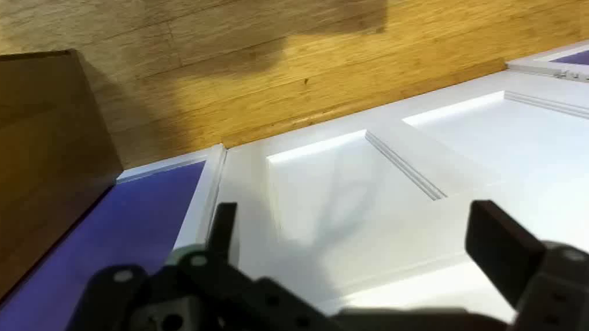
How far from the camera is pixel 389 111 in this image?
1.391m

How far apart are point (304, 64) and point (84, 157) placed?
737mm

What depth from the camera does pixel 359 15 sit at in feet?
4.536

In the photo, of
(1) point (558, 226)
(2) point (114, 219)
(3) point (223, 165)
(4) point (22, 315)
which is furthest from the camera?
(3) point (223, 165)

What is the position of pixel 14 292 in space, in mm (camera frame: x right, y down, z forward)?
(-510, 231, 745)

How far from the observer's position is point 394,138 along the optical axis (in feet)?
3.599

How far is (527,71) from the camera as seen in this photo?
1.354 meters

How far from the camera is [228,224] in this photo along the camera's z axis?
136 mm

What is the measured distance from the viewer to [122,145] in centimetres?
143.2

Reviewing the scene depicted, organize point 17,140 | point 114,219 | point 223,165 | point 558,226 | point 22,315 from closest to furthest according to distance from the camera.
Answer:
1. point 558,226
2. point 22,315
3. point 17,140
4. point 114,219
5. point 223,165

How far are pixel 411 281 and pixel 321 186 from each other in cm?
42.5

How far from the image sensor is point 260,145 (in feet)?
4.600

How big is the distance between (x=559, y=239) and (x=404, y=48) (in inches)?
40.58

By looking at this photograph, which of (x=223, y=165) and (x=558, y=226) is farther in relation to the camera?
(x=223, y=165)

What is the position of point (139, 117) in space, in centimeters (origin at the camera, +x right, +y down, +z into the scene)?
(-52.3, -16.2, 141.1)

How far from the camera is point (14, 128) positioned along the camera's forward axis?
87.2cm

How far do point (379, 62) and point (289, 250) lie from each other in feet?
3.072

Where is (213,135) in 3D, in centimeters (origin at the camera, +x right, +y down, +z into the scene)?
(-28.0, -10.4, 145.8)

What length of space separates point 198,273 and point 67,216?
3.382ft

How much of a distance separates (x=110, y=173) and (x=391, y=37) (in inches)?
39.56

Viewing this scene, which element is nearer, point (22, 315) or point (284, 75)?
point (22, 315)

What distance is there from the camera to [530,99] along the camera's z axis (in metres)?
1.110
